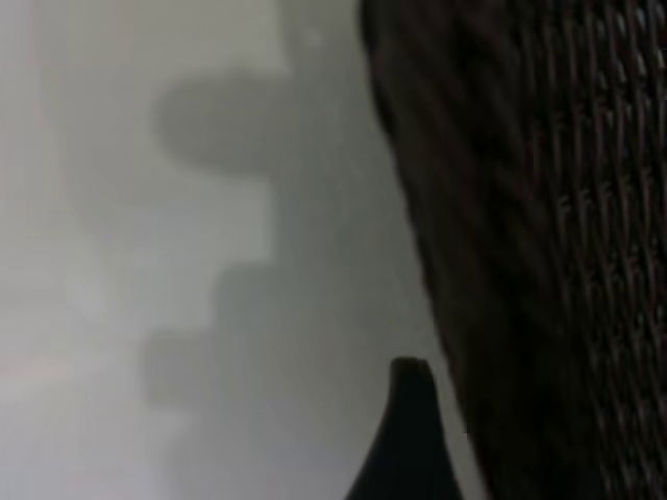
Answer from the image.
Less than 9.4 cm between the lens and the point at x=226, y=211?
no
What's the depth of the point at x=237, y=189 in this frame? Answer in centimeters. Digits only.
20.7
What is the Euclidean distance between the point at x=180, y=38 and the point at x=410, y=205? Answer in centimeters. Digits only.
9.0
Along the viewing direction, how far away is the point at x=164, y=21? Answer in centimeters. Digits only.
20.1
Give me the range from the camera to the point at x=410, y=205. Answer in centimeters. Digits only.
20.7
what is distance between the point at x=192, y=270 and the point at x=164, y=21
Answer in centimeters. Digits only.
7.9
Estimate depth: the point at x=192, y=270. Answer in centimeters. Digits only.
20.9
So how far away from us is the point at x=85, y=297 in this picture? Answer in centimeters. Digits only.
20.8
